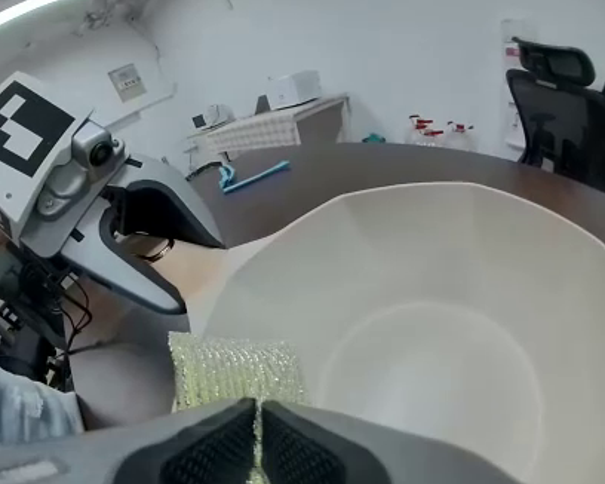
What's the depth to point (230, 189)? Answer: 0.560 meters
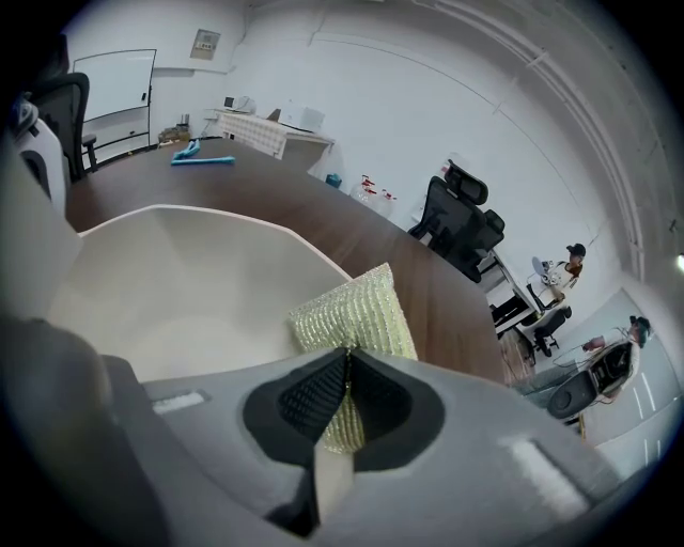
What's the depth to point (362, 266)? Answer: 0.295 meters
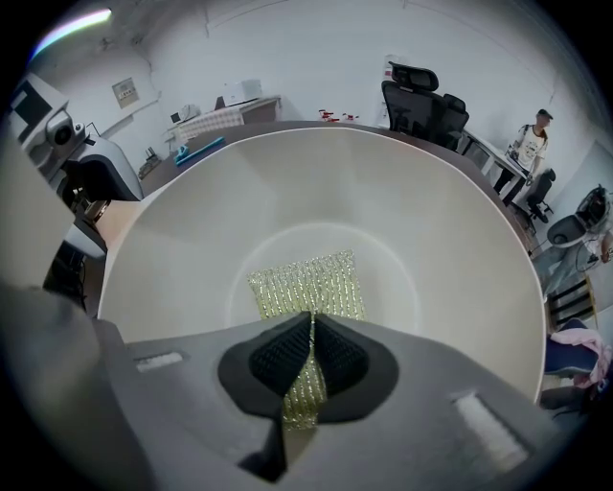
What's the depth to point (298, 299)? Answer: 0.122 meters
